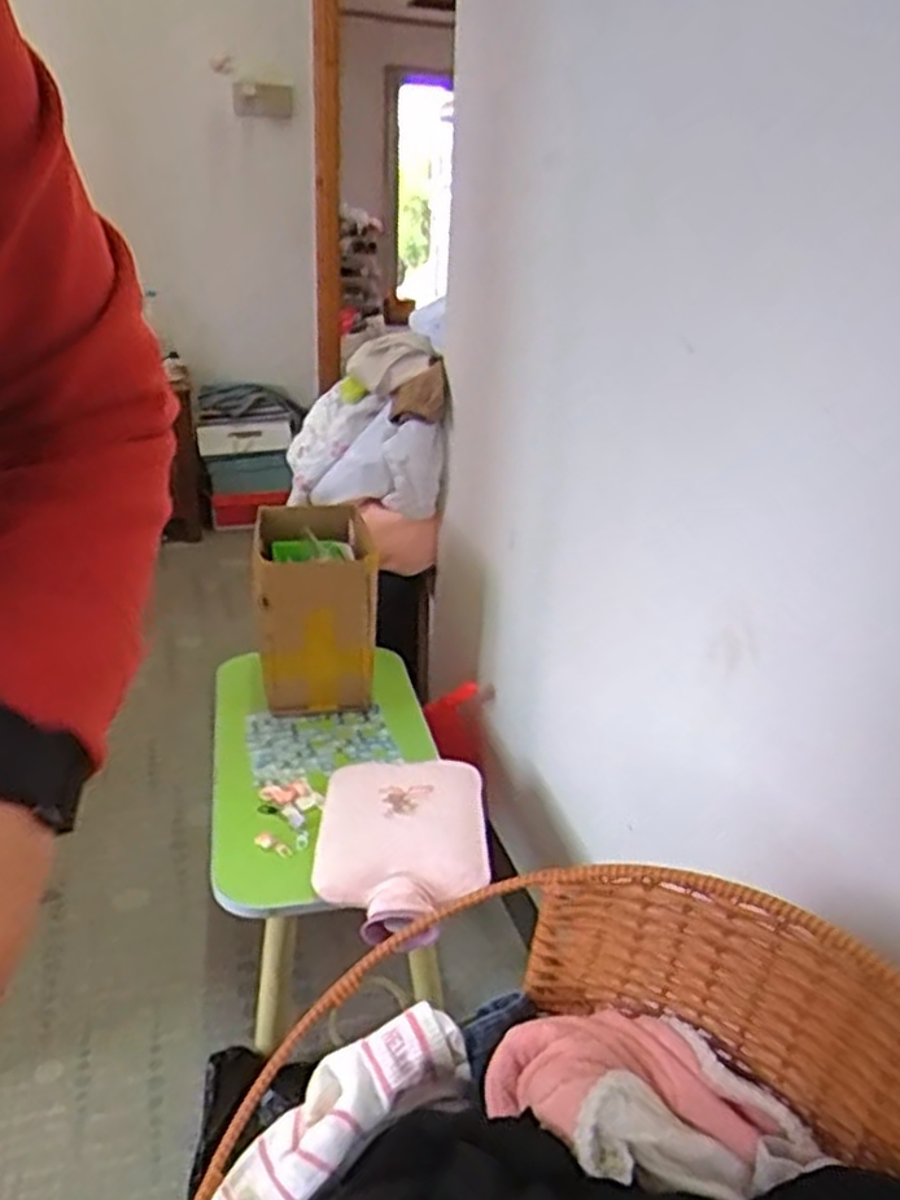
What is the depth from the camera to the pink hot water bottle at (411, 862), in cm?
103.1
